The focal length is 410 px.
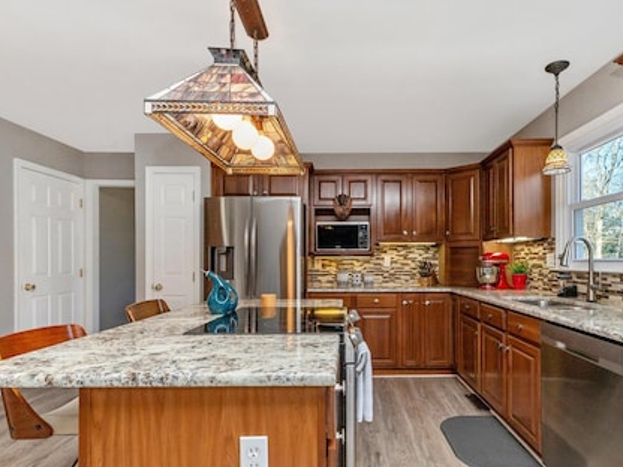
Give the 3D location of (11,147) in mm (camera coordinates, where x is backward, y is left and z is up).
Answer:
(-4146, 2740, 770)

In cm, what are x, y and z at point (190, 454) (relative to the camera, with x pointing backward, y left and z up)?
(-106, 31, -58)

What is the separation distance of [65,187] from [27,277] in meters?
1.09

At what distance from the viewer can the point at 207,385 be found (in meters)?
0.99

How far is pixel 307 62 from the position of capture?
2716mm

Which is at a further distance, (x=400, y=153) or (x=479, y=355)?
(x=400, y=153)

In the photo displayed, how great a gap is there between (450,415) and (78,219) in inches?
175

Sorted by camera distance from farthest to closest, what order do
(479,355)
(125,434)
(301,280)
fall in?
(301,280) > (479,355) > (125,434)

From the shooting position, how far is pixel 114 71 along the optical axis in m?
3.00

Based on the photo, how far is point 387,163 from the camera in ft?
15.8

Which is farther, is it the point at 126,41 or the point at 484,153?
the point at 484,153

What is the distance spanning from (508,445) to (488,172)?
8.30 feet

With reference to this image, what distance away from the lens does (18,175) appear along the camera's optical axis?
4182 mm

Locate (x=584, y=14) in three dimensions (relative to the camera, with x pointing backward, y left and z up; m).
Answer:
(-2.08, -1.40, 1.11)

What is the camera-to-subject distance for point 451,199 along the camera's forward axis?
453 cm

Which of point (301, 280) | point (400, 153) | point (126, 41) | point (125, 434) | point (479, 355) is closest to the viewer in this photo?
point (125, 434)

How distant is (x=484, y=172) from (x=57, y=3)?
3569 mm

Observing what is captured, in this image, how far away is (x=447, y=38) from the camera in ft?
7.75

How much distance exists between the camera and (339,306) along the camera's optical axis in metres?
2.56

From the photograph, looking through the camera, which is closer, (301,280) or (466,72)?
(466,72)

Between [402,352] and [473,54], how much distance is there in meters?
2.79

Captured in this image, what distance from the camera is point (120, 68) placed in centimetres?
295

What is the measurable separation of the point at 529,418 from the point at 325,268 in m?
2.90
